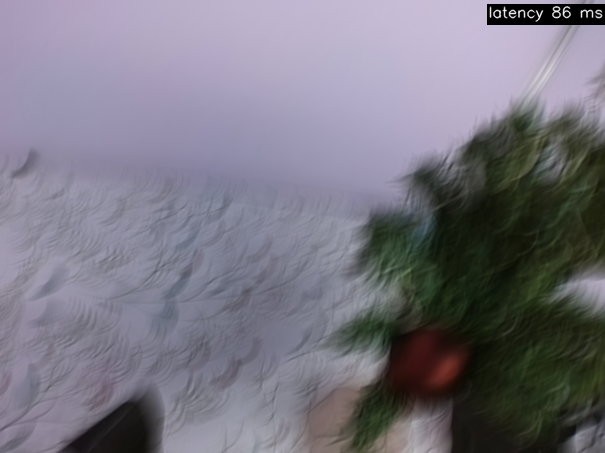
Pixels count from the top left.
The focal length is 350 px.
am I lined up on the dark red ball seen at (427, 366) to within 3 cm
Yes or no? No
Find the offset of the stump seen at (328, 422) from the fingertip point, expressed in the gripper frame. 2.5 cm right / 18.1 cm down / 12.4 cm forward
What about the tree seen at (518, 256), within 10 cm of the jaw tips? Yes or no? No
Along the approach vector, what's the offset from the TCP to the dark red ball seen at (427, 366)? Around 4.9 cm
